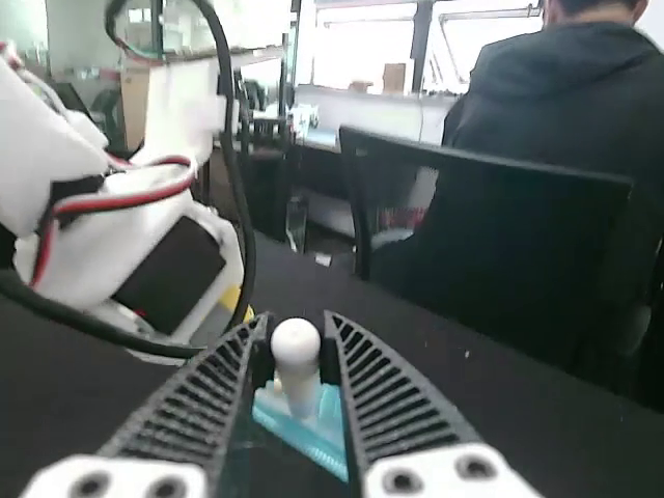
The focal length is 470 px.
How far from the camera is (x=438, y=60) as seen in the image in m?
2.364

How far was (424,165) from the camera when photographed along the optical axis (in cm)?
73.4

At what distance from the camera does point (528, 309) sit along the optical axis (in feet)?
2.332

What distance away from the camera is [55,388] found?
1.171 ft

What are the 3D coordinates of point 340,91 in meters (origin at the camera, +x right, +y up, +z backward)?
(0.079, 0.796, -2.452)

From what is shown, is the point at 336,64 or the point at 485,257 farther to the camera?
the point at 336,64

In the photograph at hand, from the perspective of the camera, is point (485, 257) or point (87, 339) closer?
point (87, 339)

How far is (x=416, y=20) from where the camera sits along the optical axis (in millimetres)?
2369

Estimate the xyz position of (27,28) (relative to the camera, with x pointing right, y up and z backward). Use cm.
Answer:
(-160.3, 116.1, -251.8)

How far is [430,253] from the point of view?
0.779m

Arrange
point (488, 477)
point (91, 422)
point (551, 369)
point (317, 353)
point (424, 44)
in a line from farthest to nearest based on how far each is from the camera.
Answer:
point (424, 44) > point (551, 369) > point (91, 422) > point (317, 353) > point (488, 477)

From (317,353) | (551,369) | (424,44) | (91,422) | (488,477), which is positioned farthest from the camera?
(424,44)

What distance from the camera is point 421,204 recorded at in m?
0.768

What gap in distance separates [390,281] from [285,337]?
75.0 cm

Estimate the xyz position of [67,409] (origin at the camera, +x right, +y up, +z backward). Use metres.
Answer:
(-0.185, -0.118, -0.338)

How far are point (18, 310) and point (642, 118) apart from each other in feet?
2.507

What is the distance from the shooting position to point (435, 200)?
745mm

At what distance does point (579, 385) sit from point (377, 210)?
1.560ft

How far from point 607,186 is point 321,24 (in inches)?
99.35

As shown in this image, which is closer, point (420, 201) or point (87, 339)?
point (87, 339)

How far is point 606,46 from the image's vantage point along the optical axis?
0.658 meters

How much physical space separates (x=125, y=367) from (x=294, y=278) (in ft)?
0.737

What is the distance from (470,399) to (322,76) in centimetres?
271.7
